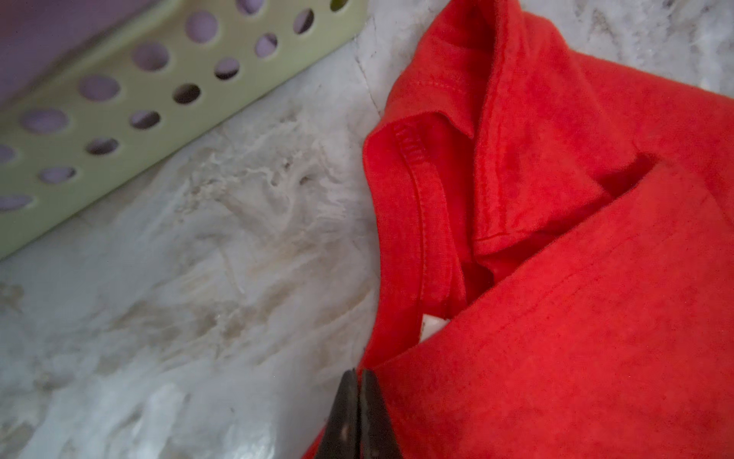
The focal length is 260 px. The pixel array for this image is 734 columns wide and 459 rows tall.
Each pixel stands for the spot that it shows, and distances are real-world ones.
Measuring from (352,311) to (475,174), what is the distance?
6.7cm

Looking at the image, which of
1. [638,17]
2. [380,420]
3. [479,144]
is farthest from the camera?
[638,17]

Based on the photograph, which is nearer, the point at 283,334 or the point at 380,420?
the point at 380,420

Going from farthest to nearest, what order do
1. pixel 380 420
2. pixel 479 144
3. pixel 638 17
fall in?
pixel 638 17 → pixel 479 144 → pixel 380 420

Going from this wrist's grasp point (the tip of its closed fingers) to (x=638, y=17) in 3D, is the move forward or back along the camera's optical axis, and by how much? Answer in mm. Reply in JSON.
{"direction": "forward", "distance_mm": 28}

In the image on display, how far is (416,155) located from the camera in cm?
10.1

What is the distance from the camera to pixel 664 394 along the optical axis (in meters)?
0.099

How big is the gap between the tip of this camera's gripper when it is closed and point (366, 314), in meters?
0.024

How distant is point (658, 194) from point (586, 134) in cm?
3.5

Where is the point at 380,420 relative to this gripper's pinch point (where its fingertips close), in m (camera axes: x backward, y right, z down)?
(0.026, 0.006, -0.006)

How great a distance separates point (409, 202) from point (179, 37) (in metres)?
0.080

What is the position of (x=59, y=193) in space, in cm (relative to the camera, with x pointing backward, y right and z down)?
(-8.3, -9.8, -1.4)

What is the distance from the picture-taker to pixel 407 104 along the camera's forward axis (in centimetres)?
9.3

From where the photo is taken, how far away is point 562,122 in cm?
10.0

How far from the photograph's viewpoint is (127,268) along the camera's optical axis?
3.82 inches

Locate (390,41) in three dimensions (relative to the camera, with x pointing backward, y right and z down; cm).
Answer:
(-11.2, 1.3, -8.0)

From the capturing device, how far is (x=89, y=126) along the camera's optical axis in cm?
6.9

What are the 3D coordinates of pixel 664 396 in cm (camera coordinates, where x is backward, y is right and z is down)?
(-9.9, 11.7, 5.7)

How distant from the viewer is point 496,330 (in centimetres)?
9.1

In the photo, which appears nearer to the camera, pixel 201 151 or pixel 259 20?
pixel 259 20

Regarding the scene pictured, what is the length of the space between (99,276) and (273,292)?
64 mm

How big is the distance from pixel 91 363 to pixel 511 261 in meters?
0.159

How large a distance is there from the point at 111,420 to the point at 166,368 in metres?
0.025

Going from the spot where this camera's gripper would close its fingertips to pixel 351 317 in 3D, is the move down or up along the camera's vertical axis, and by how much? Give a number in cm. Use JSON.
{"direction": "up", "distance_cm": 2.2}

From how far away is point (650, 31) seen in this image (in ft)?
0.400

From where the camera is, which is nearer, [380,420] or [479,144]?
[380,420]

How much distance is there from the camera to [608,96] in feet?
0.346
